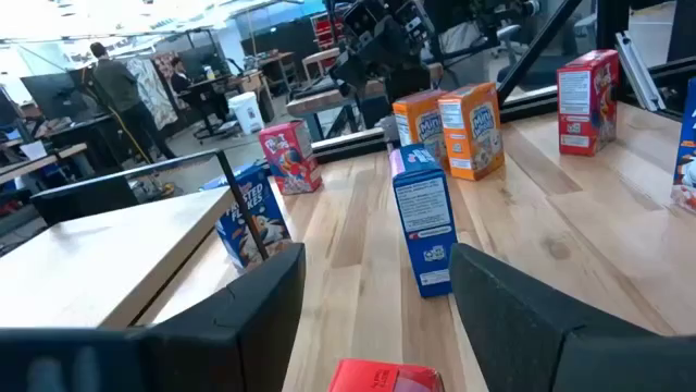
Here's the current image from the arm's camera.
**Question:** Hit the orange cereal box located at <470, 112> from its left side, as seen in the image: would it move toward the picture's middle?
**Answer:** No

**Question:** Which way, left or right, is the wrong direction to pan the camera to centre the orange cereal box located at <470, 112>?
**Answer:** Left

